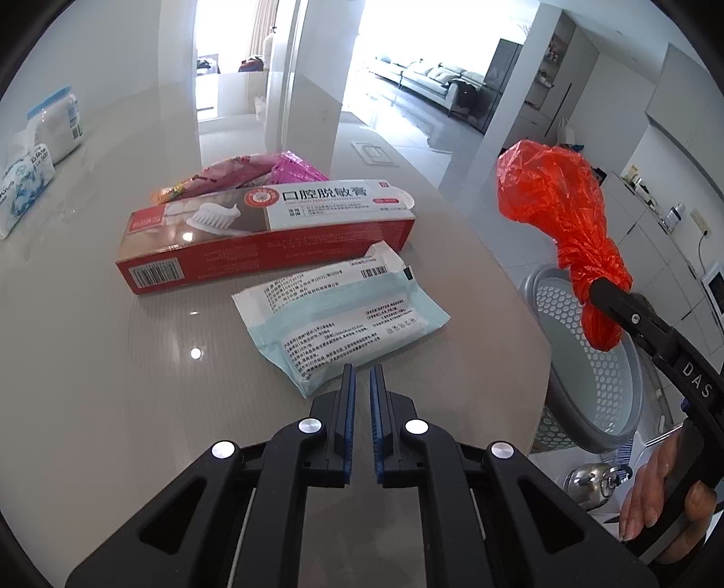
Query: Tell me the distance between the camera and the red toothpaste box @ column 267, row 235. Answer in a sentence.
Result: I'd estimate 15.8 cm.
Query: At what distance from the camera does the face-mask packet @ column 335, row 312 appear? Tell me briefly.
Result: About 15.1 cm from the camera.
Query: Which is closer: the surface at column 472, row 87, the surface at column 484, row 189? Tell me briefly.
Result: Should be the surface at column 484, row 189.
